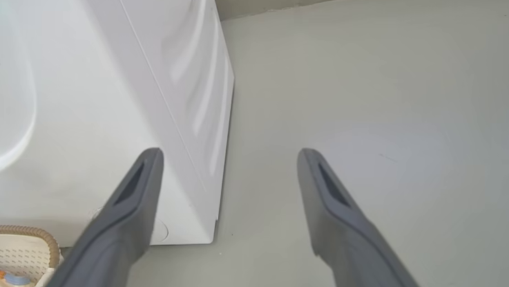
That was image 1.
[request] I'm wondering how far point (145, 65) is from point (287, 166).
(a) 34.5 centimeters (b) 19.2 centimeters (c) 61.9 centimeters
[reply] (a) 34.5 centimeters
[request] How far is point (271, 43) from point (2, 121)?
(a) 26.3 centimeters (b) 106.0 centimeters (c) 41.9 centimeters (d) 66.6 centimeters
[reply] (d) 66.6 centimeters
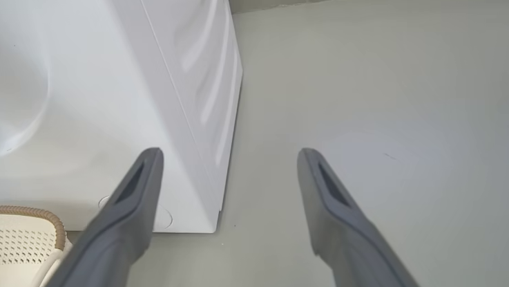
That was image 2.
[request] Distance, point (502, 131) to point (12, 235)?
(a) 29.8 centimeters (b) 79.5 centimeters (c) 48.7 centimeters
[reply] (b) 79.5 centimeters
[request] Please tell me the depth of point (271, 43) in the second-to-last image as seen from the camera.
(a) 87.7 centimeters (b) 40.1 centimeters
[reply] (a) 87.7 centimeters
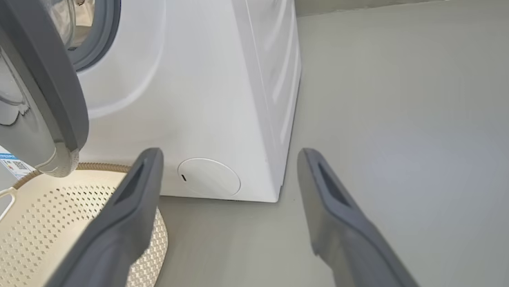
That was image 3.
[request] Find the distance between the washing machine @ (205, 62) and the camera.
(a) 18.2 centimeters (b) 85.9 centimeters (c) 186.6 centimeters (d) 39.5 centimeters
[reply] (d) 39.5 centimeters
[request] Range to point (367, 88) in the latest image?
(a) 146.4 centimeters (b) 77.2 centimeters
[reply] (b) 77.2 centimeters
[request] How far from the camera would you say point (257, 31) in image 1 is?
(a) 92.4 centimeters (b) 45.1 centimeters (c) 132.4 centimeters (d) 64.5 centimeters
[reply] (a) 92.4 centimeters
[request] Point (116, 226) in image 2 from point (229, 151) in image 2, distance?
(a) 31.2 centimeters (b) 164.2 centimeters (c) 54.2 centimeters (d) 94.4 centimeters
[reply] (c) 54.2 centimeters
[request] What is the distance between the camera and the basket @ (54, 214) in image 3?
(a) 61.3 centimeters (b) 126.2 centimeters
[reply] (a) 61.3 centimeters
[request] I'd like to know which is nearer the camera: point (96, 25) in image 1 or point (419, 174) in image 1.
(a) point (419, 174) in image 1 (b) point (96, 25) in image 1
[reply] (b) point (96, 25) in image 1
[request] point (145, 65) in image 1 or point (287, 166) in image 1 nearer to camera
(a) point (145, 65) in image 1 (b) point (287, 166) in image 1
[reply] (a) point (145, 65) in image 1
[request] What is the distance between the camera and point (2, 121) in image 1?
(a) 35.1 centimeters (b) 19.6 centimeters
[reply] (a) 35.1 centimeters
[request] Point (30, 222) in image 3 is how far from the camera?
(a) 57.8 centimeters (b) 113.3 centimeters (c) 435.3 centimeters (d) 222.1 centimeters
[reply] (a) 57.8 centimeters
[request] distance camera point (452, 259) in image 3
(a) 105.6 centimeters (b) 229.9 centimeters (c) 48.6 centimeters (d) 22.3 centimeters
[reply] (c) 48.6 centimeters
